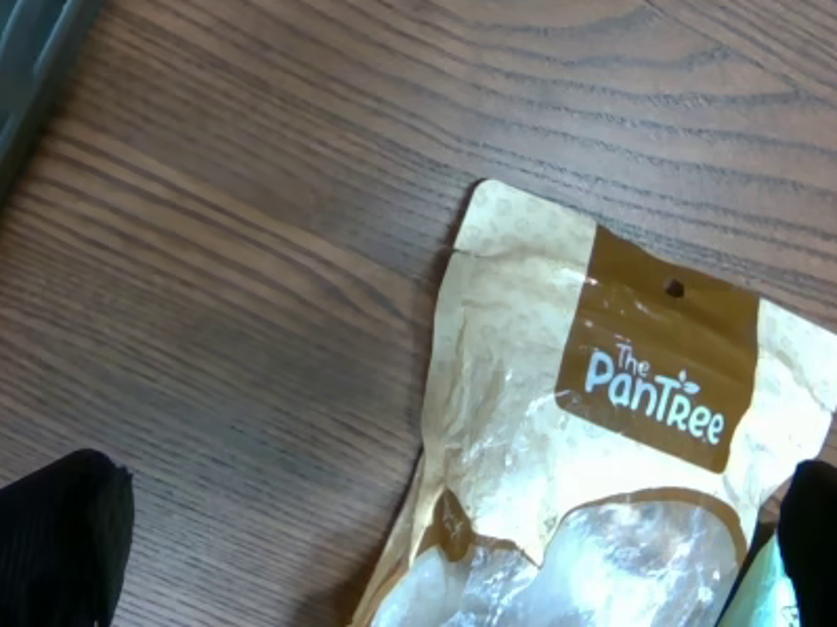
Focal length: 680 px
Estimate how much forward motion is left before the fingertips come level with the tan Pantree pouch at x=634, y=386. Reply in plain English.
103mm from the fingertips.

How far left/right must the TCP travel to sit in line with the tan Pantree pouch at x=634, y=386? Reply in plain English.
60mm to the right, more or less.

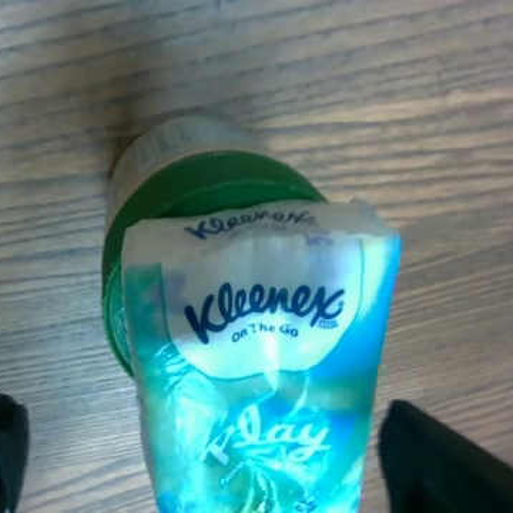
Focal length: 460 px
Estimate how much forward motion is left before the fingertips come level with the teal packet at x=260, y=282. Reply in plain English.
6mm from the fingertips.

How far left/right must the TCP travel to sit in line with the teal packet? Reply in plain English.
13mm to the right, more or less.

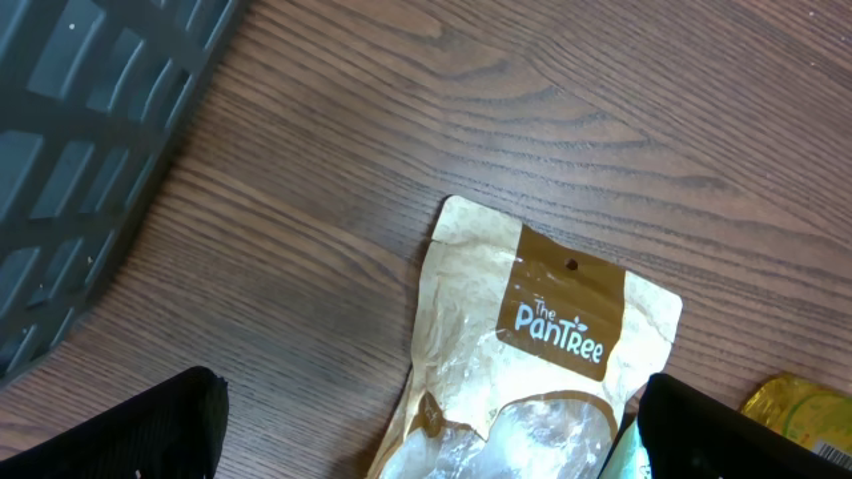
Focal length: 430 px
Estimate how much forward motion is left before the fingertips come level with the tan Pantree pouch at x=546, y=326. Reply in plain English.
103mm from the fingertips.

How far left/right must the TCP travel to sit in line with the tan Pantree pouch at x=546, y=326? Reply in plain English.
60mm to the right, more or less.

